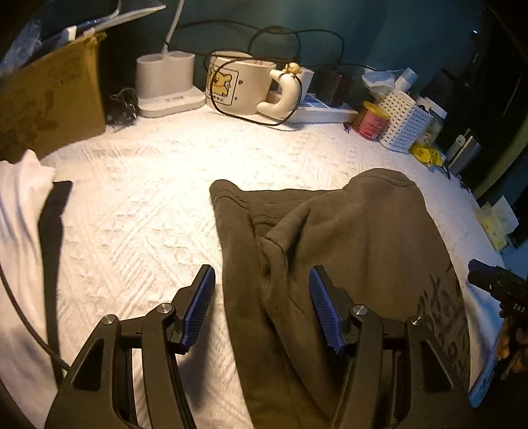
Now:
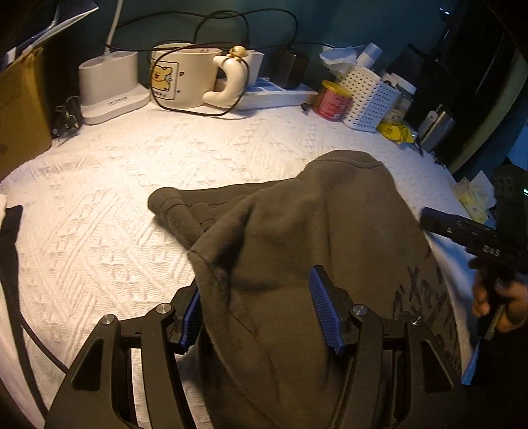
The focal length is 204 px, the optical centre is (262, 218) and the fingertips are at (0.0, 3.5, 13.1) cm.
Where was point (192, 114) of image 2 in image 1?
[247, 121]
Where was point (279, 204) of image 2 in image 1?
[329, 210]
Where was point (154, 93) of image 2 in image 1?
[213, 97]
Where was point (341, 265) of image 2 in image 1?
[375, 271]
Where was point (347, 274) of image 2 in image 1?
[379, 280]
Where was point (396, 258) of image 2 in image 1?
[424, 267]
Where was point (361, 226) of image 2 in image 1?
[395, 238]
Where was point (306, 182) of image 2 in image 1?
[351, 193]
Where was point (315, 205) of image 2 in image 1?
[358, 215]
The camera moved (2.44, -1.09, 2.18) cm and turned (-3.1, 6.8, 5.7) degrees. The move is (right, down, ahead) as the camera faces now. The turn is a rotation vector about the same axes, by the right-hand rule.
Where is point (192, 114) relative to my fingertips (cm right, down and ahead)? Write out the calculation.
Match in image 1: (247, 121)
Lens distortion: too large to triangulate
Depth by eye ≈ 22.2 cm
Right of the camera ≈ -8.9 cm
Down from the camera ≈ -13.2 cm
Offset = (right, down, depth) − fingertips = (-8.9, -13.2, 22.2) − (0.0, 3.5, 13.1) = (-8.9, -16.7, 9.1) cm
Would closing now pinch that exact spot? no
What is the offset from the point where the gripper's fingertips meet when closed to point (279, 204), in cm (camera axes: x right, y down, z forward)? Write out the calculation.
Match in image 1: (329, 210)
Lens distortion: too large to triangulate
Depth by eye ≈ 14.5 cm
Right of the camera = (x − centre x) × depth / focal length = (279 − 262) × 14.5 / 204 = 1.2 cm
Down from the camera = (y − centre y) × depth / focal length = (204 − 218) × 14.5 / 204 = -1.0 cm
Offset = (right, down, depth) − fingertips = (1.2, -1.0, 14.5) − (0.0, 3.5, 13.1) = (1.2, -4.5, 1.4) cm
Would closing now pinch that exact spot? no
